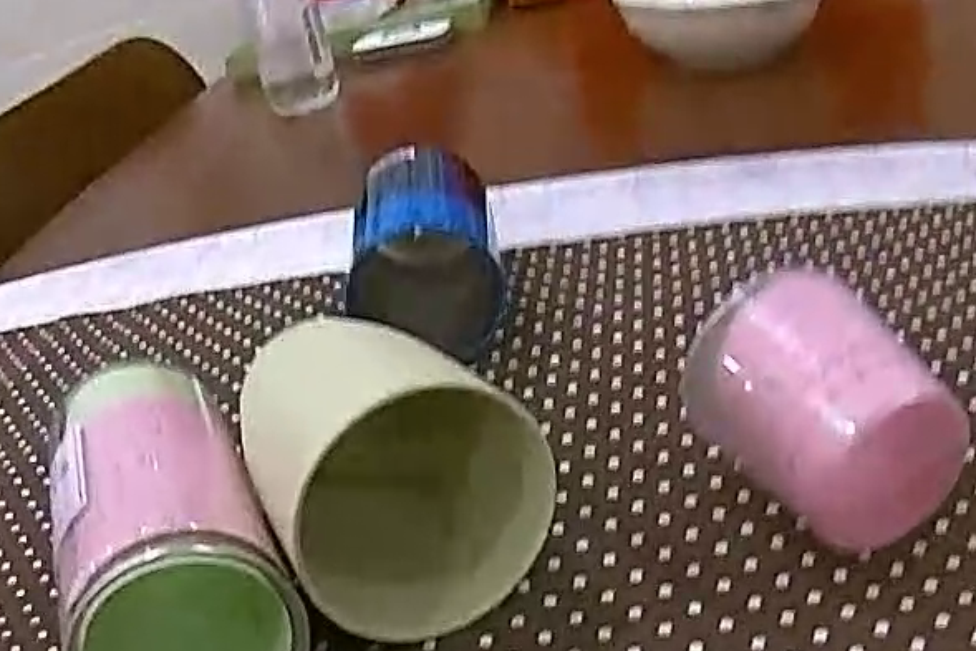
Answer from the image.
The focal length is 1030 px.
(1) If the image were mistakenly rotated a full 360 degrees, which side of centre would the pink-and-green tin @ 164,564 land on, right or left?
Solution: left
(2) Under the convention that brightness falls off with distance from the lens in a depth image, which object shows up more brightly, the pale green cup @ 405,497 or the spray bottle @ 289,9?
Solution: the pale green cup
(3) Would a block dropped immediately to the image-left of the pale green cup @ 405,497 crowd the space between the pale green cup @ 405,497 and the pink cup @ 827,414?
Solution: no
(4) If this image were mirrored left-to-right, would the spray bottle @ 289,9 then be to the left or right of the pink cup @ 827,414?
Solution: right
